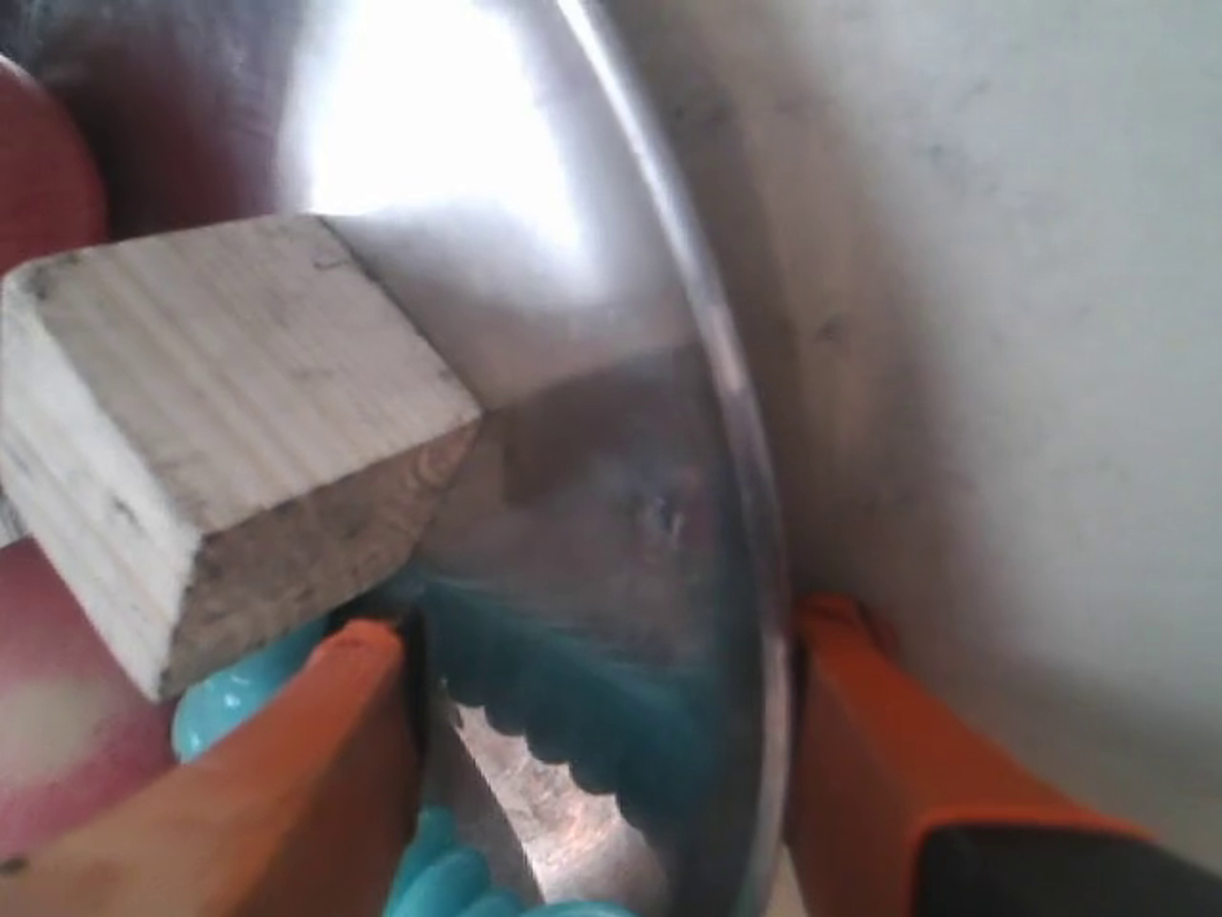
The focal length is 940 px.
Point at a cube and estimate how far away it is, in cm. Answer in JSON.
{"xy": [212, 438], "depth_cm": 13.1}
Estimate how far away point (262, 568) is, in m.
0.14
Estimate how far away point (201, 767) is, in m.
0.08
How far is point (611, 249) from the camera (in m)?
0.12
